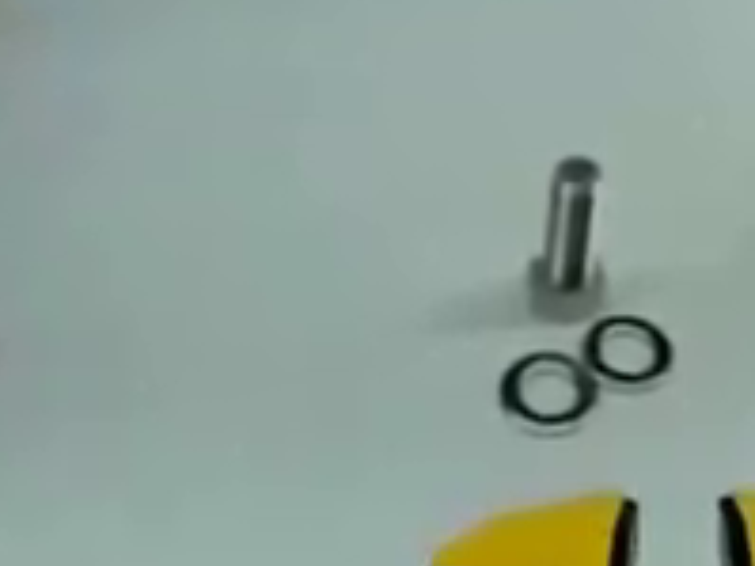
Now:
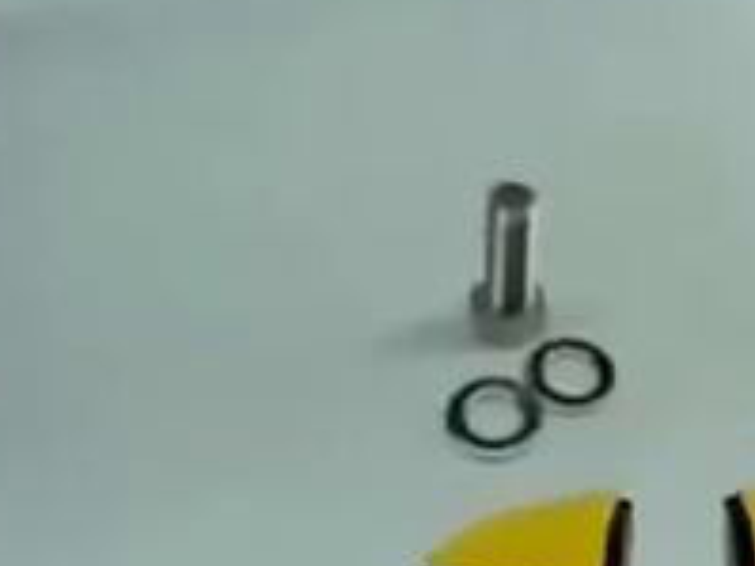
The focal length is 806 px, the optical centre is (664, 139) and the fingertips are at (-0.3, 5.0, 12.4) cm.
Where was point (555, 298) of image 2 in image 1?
[615, 275]
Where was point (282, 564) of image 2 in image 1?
[325, 536]
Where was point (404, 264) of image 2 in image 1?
[454, 242]
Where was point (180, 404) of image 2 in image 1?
[227, 372]
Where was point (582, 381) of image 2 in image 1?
[639, 359]
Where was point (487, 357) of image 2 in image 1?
[543, 332]
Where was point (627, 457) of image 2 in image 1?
[681, 442]
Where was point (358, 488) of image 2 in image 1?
[406, 461]
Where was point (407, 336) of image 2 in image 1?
[459, 312]
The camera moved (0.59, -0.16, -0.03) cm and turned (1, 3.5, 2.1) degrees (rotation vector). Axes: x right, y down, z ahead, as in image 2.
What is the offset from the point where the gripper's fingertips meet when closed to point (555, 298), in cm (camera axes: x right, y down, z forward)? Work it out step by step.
Same point in image 1: (615, 275)
Lens distortion: too large to triangulate
Depth by eye ≈ 33.7 cm
Right of the camera ≈ -4.7 cm
Down from the camera ≈ 6.8 cm
From the fingertips = (right, down, depth) - fingertips = (-4.7, 6.8, 33.7) - (-0.3, 5.0, 12.4) = (-4.4, 1.8, 21.3) cm
Would closing now pinch that exact spot? no
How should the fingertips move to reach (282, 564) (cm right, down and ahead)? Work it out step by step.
Same point in image 1: (325, 536)
Lens distortion: too large to triangulate
Depth by eye ≈ 21.6 cm
Right of the camera ≈ -12.6 cm
Down from the camera ≈ 13.9 cm
From the fingertips = (right, down, depth) - fingertips = (-12.6, 13.9, 21.6) - (-0.3, 5.0, 12.4) = (-12.3, 8.9, 9.2) cm
Would closing now pinch that exact spot? no
